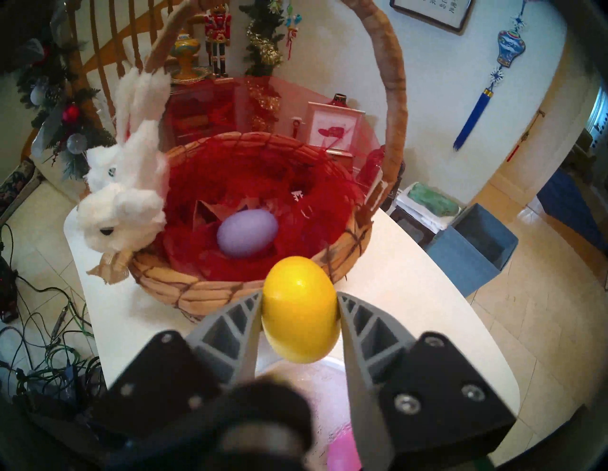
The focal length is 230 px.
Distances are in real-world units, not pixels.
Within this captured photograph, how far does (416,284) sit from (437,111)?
1.184 m

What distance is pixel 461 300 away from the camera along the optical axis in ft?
1.014

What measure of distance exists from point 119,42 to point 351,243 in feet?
4.628

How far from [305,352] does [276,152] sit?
22.7cm

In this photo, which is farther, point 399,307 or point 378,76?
point 378,76

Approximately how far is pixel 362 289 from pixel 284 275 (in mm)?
216

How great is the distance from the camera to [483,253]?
1270 mm

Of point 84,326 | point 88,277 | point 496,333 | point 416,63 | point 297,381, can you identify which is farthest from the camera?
point 496,333

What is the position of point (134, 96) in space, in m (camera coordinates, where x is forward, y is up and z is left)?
(0.135, 0.092, 0.112)

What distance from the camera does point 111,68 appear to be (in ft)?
2.869

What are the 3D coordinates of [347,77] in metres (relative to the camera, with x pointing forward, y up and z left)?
(1.203, 0.863, -0.268)

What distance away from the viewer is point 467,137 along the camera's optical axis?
105.8cm

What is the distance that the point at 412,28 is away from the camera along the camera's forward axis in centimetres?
91.5

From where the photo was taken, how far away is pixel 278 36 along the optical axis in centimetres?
96.6

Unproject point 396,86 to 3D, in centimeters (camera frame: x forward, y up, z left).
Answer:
(12.6, 8.7, -5.7)

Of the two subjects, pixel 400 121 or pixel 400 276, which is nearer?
pixel 400 121

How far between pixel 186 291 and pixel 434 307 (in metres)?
0.307

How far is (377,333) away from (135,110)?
196 millimetres

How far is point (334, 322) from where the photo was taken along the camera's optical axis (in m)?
0.121

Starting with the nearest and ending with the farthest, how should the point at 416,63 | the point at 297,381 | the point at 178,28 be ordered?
the point at 178,28 < the point at 297,381 < the point at 416,63

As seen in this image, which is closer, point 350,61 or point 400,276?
point 400,276

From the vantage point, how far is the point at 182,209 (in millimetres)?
218

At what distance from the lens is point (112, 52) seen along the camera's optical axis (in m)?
0.840
